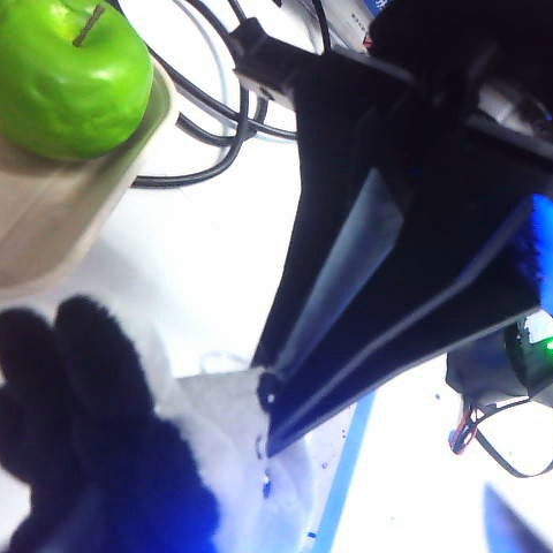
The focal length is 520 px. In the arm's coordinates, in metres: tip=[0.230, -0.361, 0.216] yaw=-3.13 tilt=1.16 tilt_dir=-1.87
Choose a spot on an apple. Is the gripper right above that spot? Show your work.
Apple: pixel (60, 72)
Going straight down, the gripper lands at: (267, 493)
Gap right in the picture ~ -0.066 m
Gap up in the picture ~ 0.176 m
Picture right, in the arm's axes = (cos(yaw), sin(yaw)) = (cos(-3.13), sin(-3.13)) = (-1.000, -0.012)
Picture up, in the arm's axes = (-sin(yaw), cos(yaw)) = (0.012, -1.000)
Move = gap right * picture right + gap up * picture up = -0.066 * (-1.000, -0.012) + 0.176 * (0.012, -1.000) = (0.068, -0.175) m
Goal = tip + move = (0.230, -0.361) + (0.068, -0.175) = (0.298, -0.536) m
Distance to move = sqrt(0.068**2 + (-0.175)**2) = 0.188 m
Lined up (within 0.02 m)? 0.188 >= 0.02, so no
